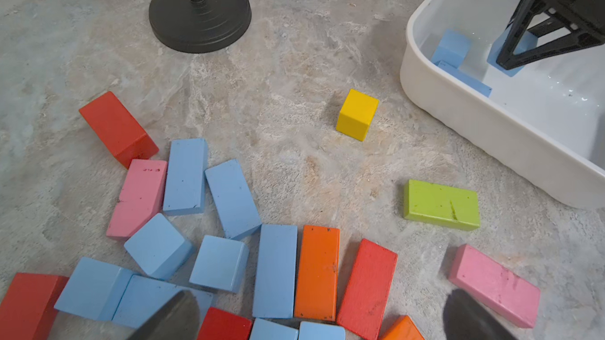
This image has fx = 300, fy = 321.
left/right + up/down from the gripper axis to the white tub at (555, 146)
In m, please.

right by 0.172 / down by 0.022

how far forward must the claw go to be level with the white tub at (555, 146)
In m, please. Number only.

0.130

